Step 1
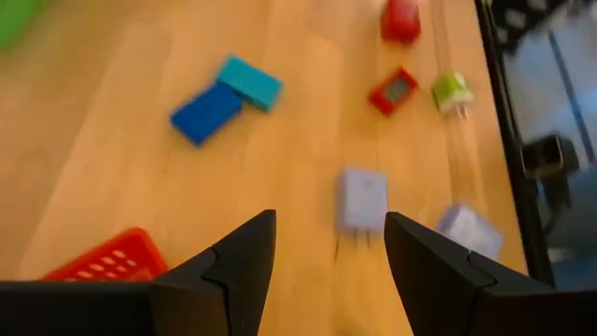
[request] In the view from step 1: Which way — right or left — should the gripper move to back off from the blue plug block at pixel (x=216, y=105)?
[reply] right
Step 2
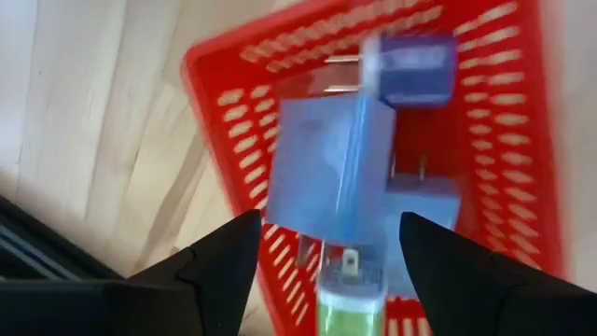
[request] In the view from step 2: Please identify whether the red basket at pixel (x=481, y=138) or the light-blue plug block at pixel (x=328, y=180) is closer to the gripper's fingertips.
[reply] the light-blue plug block
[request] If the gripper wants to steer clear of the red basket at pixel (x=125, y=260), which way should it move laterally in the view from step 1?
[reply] right
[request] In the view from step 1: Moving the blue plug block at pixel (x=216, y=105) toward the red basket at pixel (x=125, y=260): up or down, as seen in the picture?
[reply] down
